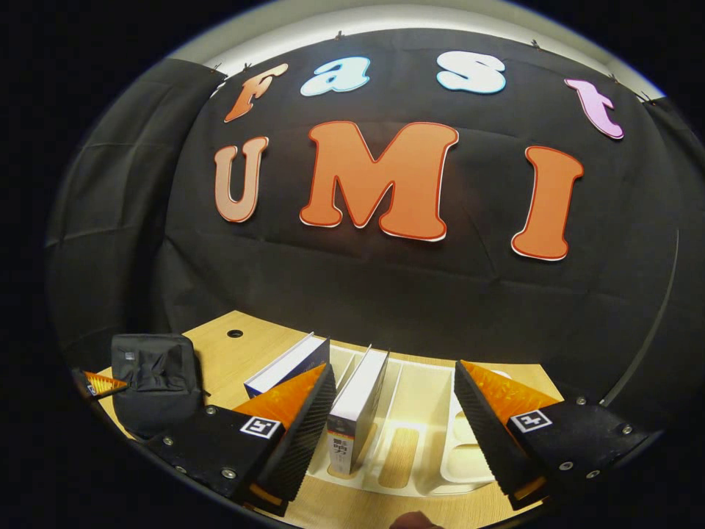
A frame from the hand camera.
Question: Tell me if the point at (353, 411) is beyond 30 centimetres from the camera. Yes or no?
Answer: No.

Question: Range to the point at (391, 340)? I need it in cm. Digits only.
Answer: 61.7

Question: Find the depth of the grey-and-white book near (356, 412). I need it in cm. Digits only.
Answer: 16.6

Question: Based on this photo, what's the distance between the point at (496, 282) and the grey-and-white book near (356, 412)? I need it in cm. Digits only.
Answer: 43.9

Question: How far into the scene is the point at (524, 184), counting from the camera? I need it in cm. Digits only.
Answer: 36.7

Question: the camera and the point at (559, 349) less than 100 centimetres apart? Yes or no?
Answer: Yes.

